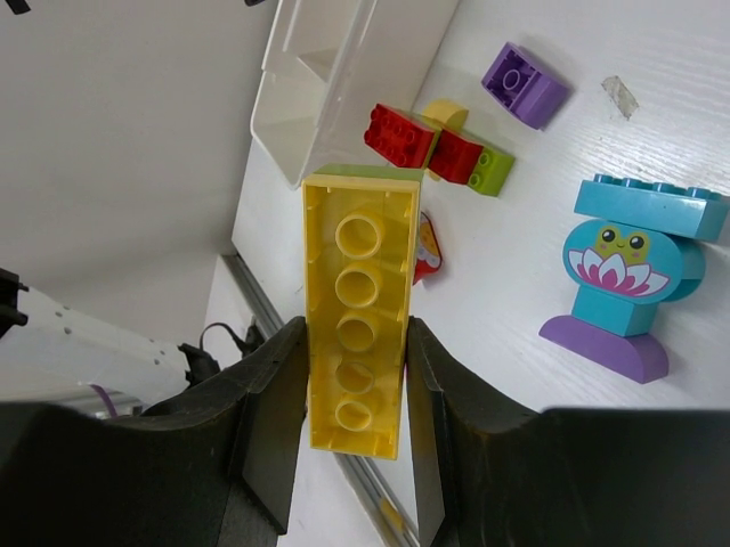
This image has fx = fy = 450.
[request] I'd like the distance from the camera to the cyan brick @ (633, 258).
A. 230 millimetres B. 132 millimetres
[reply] A.
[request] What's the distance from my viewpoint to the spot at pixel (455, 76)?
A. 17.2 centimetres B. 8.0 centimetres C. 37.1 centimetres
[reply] C.
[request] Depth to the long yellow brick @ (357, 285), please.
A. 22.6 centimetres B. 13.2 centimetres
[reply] B.
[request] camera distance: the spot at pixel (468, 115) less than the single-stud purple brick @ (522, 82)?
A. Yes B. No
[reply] B.
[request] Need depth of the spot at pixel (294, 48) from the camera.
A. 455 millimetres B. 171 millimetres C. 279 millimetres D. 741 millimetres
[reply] A.
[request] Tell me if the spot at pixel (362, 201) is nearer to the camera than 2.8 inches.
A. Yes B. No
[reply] B.
